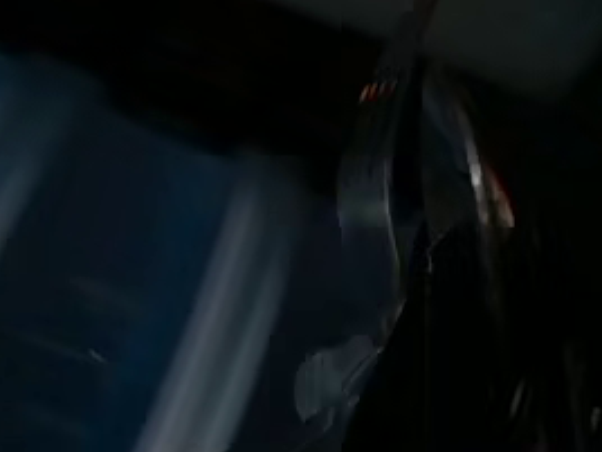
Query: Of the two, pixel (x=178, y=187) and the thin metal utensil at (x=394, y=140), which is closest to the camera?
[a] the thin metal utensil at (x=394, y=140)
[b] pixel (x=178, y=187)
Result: a
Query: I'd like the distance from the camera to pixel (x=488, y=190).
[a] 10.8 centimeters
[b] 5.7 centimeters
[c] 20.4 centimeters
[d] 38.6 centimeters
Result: a
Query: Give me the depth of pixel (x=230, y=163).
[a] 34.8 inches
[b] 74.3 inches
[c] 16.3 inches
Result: c
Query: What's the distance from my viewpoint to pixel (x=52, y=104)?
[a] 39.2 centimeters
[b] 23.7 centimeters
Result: a
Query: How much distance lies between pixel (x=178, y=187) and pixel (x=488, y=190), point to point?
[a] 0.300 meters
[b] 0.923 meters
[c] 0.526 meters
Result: a
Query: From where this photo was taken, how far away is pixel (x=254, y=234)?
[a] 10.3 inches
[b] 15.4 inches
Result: b
